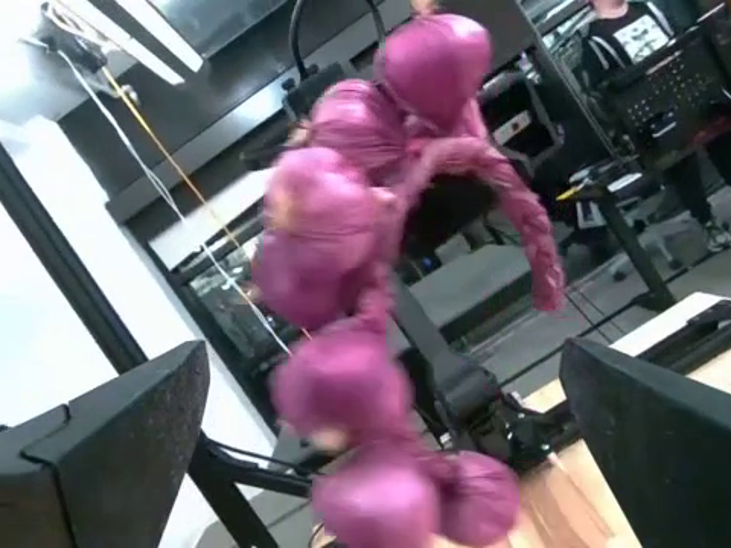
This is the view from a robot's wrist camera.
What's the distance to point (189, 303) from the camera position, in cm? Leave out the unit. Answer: 385.5
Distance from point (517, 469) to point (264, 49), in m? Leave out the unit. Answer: 3.563
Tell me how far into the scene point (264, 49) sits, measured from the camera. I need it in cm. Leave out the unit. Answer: 353.6
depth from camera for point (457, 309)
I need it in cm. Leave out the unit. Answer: 108.7
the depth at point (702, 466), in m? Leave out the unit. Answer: 0.072
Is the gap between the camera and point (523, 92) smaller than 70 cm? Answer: yes
